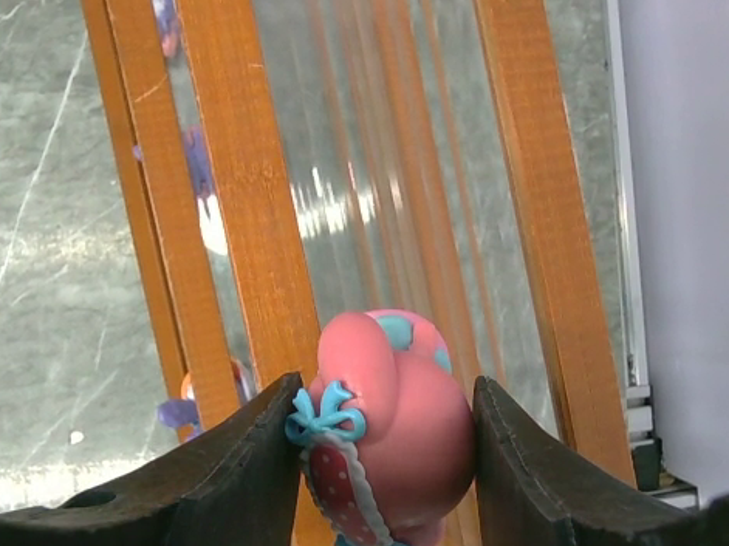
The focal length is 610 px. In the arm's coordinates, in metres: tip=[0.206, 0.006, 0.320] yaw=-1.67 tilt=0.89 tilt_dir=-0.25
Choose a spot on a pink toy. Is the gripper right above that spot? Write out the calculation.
Pink toy: pixel (386, 441)
Where the gripper would land: (387, 391)
Error right in the picture ≈ -0.004 m
Error up in the picture ≈ -0.006 m
Picture right, in the arm's axes = (cos(yaw), sin(yaw)) = (cos(-1.67), sin(-1.67)) = (-0.099, -0.995)
Picture up, in the arm's axes = (-sin(yaw), cos(yaw)) = (0.995, -0.099)
Move = error right · picture right + error up · picture up = -0.004 · (-0.099, -0.995) + (-0.006) · (0.995, -0.099) = (-0.006, 0.005) m
Target = tip + move = (0.206, 0.006) + (-0.006, 0.005) = (0.200, 0.011) m
Distance to move = √((-0.006)² + 0.005²) = 0.008 m
Lined up (within 0.02 m)? 0.008 < 0.02, so yes
